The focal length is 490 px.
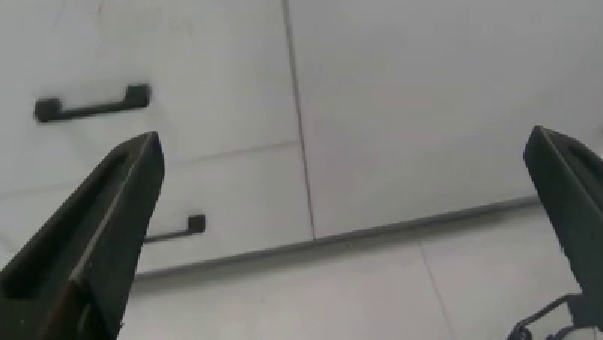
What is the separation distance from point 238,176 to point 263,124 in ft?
0.28

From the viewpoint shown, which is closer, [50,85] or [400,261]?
[50,85]

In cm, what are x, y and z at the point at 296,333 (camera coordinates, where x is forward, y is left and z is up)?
(73.0, 0.8, -24.2)

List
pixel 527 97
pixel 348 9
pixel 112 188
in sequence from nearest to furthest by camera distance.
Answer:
pixel 112 188
pixel 348 9
pixel 527 97

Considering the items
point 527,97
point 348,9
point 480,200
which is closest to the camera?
point 348,9

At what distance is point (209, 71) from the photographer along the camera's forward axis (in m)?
0.45

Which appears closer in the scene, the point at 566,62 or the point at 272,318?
the point at 566,62

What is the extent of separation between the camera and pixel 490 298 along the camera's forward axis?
2.447 feet

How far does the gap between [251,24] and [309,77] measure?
83mm

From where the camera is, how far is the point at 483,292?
0.75 m

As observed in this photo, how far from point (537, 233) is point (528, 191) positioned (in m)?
0.12

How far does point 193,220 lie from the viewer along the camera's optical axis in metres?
0.61

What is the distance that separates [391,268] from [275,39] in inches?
18.60

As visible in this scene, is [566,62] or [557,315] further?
[557,315]

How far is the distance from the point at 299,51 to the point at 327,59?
0.093ft

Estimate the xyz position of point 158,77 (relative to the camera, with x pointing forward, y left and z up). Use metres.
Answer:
(0.443, 0.129, 0.083)

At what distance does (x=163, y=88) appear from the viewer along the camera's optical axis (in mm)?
453

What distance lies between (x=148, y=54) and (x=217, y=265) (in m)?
0.46

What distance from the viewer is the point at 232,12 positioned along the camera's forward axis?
0.41m

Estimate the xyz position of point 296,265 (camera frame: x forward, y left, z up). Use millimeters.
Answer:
(795, 8, -153)

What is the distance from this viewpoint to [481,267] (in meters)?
0.78

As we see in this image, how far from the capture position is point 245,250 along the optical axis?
0.69 m

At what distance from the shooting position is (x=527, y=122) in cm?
59.1
